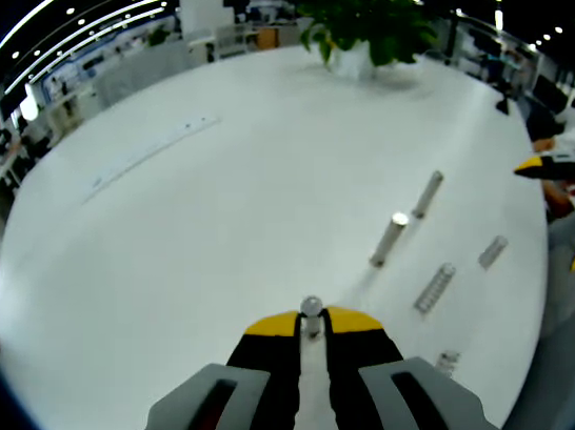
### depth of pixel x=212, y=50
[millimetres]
2065 mm.

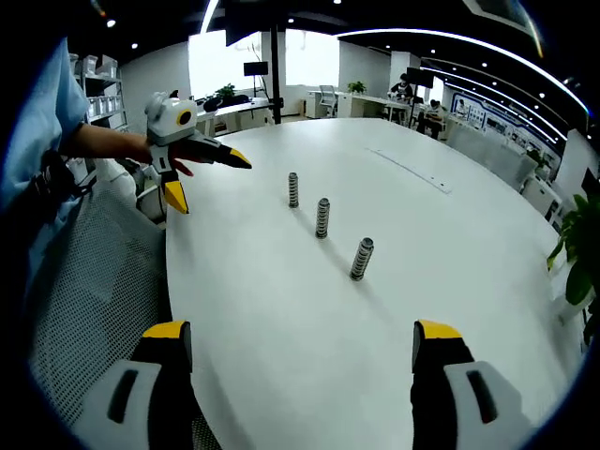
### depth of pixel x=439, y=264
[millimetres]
231 mm.

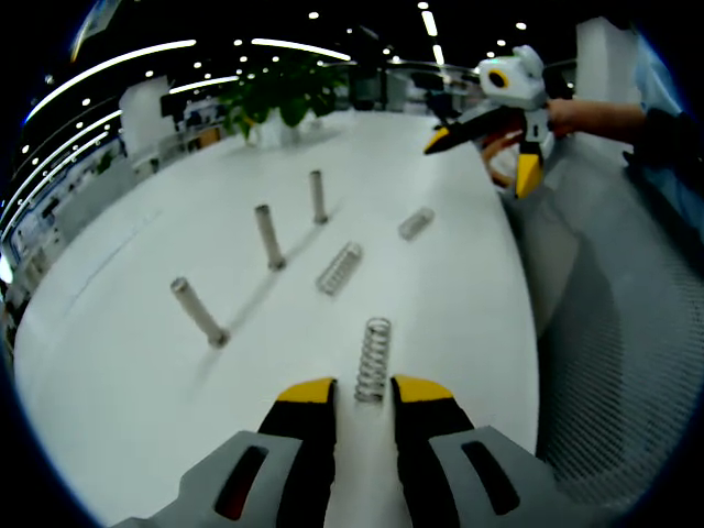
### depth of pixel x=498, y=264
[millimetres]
196 mm.

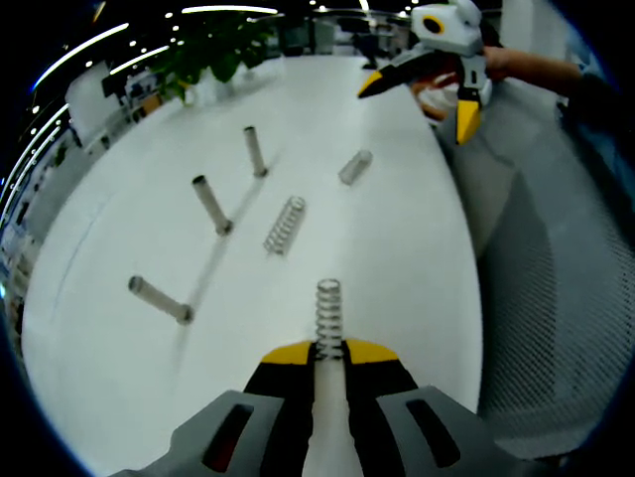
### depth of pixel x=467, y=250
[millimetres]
154 mm.

